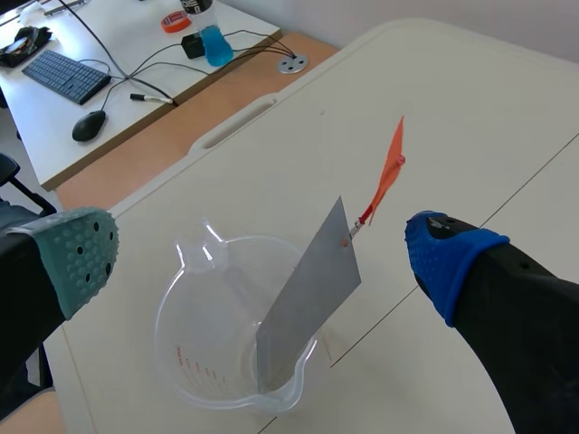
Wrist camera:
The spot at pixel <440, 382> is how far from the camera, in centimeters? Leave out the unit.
22

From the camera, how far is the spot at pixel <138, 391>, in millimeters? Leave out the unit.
257

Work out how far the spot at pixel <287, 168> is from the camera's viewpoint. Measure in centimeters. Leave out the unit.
35

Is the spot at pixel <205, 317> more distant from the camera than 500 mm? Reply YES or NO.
NO

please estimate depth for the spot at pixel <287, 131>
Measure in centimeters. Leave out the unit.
38

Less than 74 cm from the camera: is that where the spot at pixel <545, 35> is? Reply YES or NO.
YES

